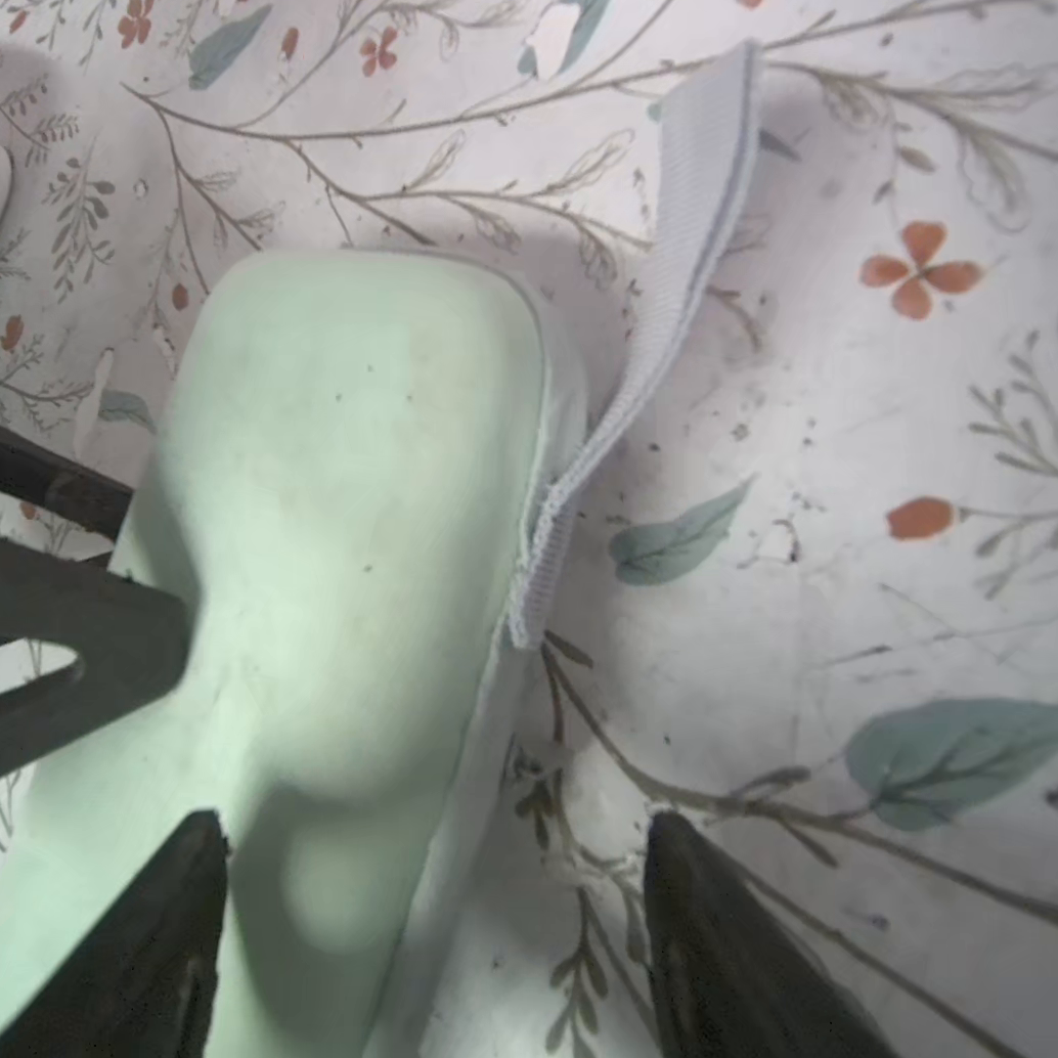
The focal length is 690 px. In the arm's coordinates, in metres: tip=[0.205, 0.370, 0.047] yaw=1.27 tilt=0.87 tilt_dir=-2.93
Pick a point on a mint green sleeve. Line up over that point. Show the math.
Mint green sleeve: pixel (342, 500)
Where the gripper would land: (459, 846)
Error right in the image ≈ -0.012 m
Error up in the image ≈ 0.046 m
Image right, in the arm's axes = (cos(yaw), sin(yaw)) = (cos(1.27), sin(1.27)) = (0.296, 0.955)
Image up, in the arm's axes = (-sin(yaw), cos(yaw)) = (-0.955, 0.296)
Move = error right * image right + error up * image up = -0.012 * (0.296, 0.955) + 0.046 * (-0.955, 0.296) = (-0.047, 0.002) m
New position = tip + move = (0.205, 0.370) + (-0.047, 0.002) = (0.158, 0.372) m
Length of the move = sqrt((-0.047)^2 + 0.002^2) = 0.047 m
Already lined up (within 0.02 m)? 0.047 >= 0.02, so no
